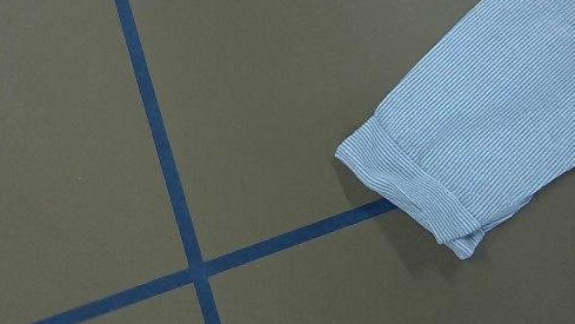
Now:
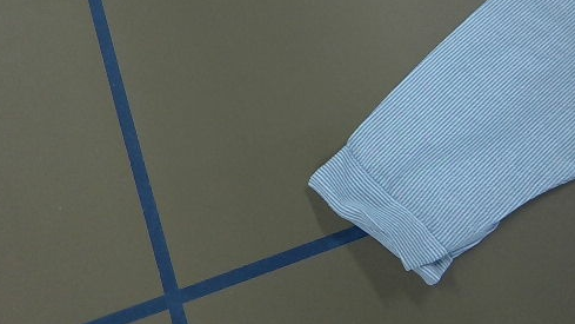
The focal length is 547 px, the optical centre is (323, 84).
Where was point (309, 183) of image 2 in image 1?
[336, 154]
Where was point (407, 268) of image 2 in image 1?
[439, 241]
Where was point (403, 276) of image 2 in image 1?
[434, 249]
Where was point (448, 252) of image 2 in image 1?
[481, 225]
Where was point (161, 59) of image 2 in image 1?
[181, 25]
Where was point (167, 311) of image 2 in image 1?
[192, 284]
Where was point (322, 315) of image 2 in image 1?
[351, 288]
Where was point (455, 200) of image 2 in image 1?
[488, 172]
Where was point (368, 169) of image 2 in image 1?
[398, 139]
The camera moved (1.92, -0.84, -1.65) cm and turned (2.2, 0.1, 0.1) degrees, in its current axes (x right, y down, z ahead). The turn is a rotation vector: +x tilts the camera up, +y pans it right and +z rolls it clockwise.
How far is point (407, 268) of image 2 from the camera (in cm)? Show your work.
In image 1: (439, 241)
Lens distortion: small
Corrected for the turn = (439, 241) rotated by (-2.2, -0.1, -0.1) degrees = (440, 264)
Parallax in x = 440 − 407 = 33 px
Pixels from centre = 440 − 323 = 117 px
Depth = (focal length × move right − pixels from centre × move ahead) / parallax = (547 × 1.92 − 117 × (-1.65)) / 33 = (1050.24 − (-193.05)) / 33 = 1243.29 / 33 = 37.7 cm
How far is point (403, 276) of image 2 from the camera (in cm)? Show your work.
In image 1: (434, 249)
Lens distortion: small
Corrected for the turn = (434, 249) rotated by (-2.2, -0.1, -0.1) degrees = (435, 272)
Parallax in x = 435 − 403 = 32 px
Pixels from centre = 435 − 323 = 112 px
Depth = (focal length × move right − pixels from centre × move ahead) / parallax = (547 × 1.92 − 112 × (-1.65)) / 32 = (1050.24 − (-184.8)) / 32 = 1235.04 / 32 = 38.6 cm
